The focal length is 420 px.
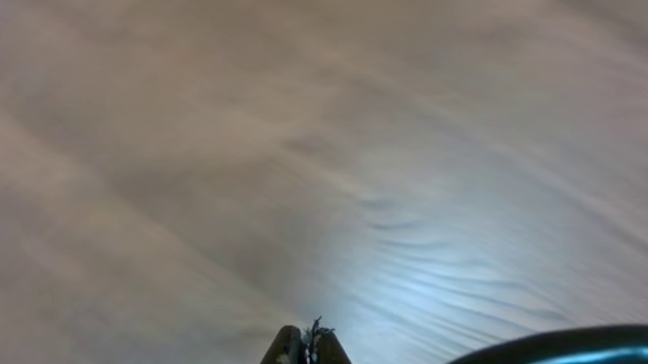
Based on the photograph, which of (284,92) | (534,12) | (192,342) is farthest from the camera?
(534,12)

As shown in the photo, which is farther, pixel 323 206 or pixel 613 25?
pixel 613 25

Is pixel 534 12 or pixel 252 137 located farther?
pixel 534 12

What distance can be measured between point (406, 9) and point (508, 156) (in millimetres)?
163

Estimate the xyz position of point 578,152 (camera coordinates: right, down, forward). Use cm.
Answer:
(22.5, -2.6, 37.8)

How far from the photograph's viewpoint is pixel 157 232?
34.5cm

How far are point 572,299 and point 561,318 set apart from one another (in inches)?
0.71

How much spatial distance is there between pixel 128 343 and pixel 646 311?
428mm

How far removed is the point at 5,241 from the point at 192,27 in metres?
0.243

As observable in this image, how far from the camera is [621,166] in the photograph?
0.377 metres

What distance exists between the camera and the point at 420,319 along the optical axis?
0.342 metres

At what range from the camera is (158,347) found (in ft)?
1.073

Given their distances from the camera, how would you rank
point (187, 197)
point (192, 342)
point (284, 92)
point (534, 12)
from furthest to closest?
point (534, 12) → point (284, 92) → point (187, 197) → point (192, 342)

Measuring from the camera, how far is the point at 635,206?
1.215 ft

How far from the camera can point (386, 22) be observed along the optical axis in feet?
1.294

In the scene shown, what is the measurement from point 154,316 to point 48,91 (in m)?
0.219

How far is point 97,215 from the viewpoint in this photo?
0.345 metres

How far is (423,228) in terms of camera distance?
35.7 cm

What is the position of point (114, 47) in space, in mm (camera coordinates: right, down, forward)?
(-188, -121, 377)

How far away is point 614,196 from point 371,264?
0.732 ft

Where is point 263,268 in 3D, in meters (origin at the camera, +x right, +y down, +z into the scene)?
(-0.050, 0.072, 0.344)

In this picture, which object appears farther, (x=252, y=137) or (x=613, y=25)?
(x=613, y=25)

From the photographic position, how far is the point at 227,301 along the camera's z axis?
0.337m
